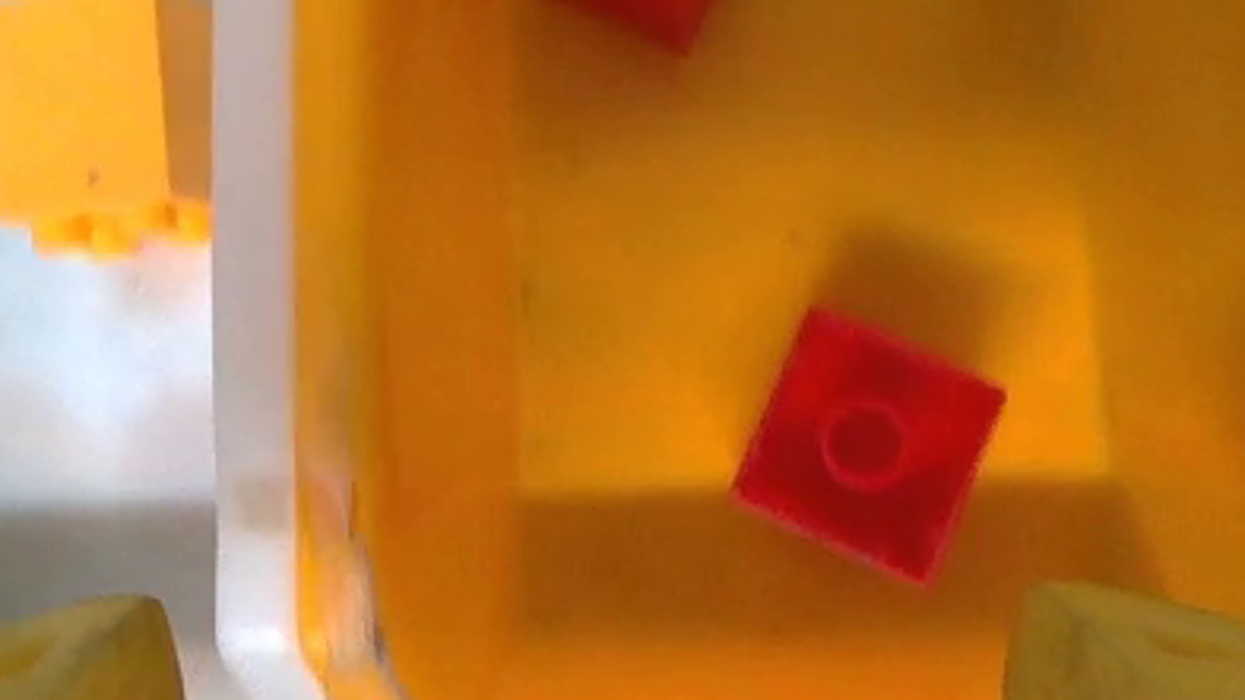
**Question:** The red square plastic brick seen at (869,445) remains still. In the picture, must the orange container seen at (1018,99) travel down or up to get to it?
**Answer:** down

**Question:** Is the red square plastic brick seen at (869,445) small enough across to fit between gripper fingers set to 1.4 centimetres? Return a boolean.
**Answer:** false

